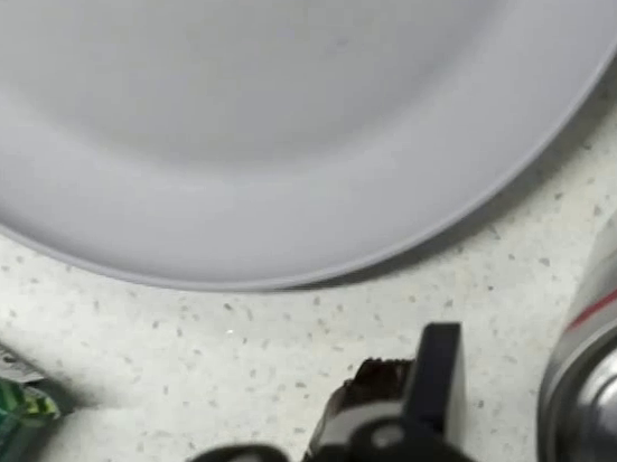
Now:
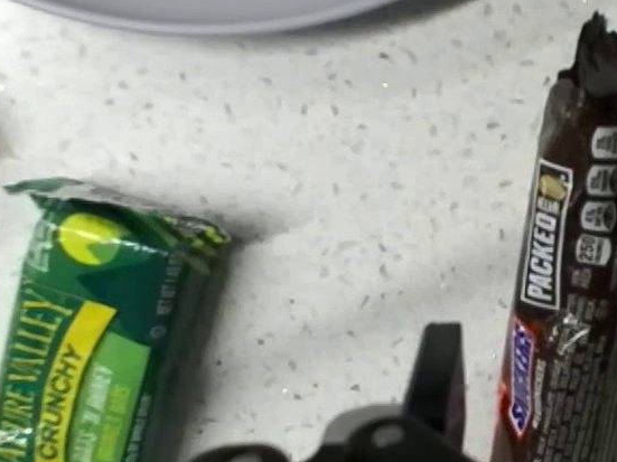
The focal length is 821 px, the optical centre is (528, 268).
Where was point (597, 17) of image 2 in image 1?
[373, 361]
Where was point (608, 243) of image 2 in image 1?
out of view
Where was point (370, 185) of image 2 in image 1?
[193, 396]
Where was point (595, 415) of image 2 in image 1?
out of view
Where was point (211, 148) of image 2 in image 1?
[75, 327]
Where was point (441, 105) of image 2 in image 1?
[263, 357]
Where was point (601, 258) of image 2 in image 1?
out of view
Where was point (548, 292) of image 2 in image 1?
out of view
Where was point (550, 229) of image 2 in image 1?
out of view
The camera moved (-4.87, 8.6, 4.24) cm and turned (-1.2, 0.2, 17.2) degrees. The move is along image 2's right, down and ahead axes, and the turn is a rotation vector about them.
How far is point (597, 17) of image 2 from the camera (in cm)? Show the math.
Match in image 1: (373, 361)
Lens distortion: small
Without the rotation = (373, 361) rotated by (1.2, -0.2, -17.2) degrees = (402, 386)
Parallax in y = 386 − 17 = 369 px
Pixels from centre = 386 − 268 = 118 px
Depth = (focal length × move down − pixels from centre × move ahead) ÷ parallax = (821 × 8.6 − 118 × 4.24) ÷ 369 = (7060.6 − 500.32) ÷ 369 = 6560.28 ÷ 369 = 17.8 cm
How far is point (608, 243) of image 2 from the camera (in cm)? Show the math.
Match in image 1: out of view, so can't triangulate
Estimated depth ≈ 18.8 cm
